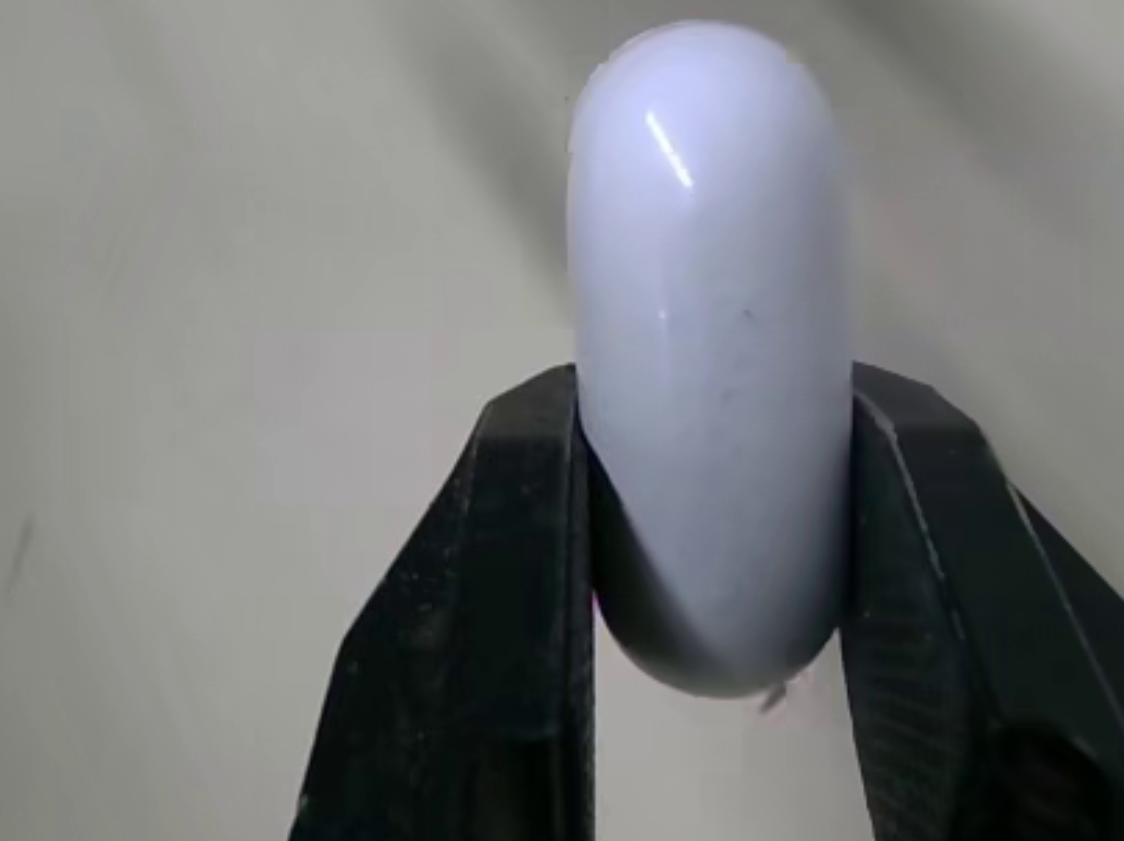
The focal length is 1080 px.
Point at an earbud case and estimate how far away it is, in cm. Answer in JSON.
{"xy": [712, 372], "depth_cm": 7.2}
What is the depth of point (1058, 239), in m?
0.200
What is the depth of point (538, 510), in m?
0.069
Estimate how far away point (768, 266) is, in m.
0.072
